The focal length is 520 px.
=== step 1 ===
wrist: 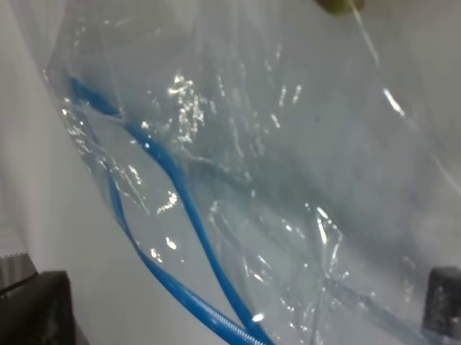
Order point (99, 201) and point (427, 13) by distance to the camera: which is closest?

point (427, 13)

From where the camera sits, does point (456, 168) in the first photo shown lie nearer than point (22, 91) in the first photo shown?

Yes

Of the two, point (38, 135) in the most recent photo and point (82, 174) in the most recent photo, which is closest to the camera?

point (82, 174) in the most recent photo

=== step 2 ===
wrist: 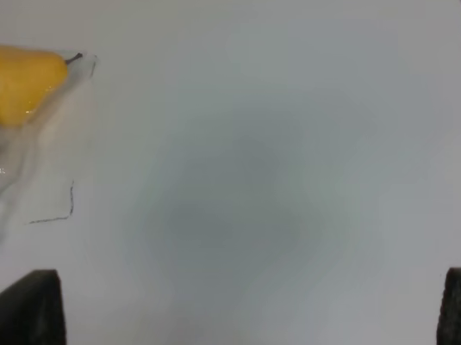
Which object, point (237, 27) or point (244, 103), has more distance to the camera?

point (237, 27)

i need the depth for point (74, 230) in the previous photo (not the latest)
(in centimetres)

41.9

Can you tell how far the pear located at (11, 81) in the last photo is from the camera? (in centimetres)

50.1

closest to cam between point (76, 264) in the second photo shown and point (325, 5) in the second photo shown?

point (76, 264) in the second photo shown

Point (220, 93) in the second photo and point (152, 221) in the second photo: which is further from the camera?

point (220, 93) in the second photo

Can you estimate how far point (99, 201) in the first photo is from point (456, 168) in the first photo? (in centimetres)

27.0

